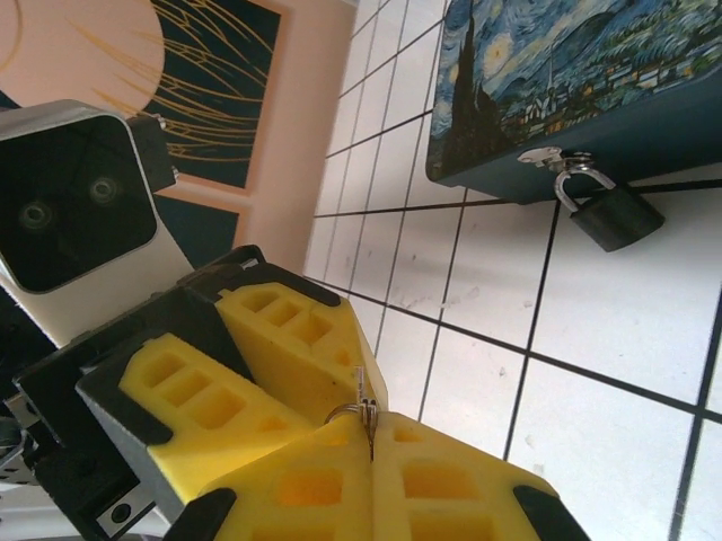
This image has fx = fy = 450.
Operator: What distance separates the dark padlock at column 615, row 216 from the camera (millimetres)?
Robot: Looks like 215mm.
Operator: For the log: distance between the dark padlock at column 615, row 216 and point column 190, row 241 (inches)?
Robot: Around 25.9in.
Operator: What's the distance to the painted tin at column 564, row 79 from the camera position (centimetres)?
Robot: The painted tin at column 564, row 79 sits about 18.9cm away.
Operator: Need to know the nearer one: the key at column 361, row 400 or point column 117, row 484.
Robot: Closer: the key at column 361, row 400
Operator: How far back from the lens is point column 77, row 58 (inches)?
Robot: I'd say 25.8in.
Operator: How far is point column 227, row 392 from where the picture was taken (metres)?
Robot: Roughly 0.106m.
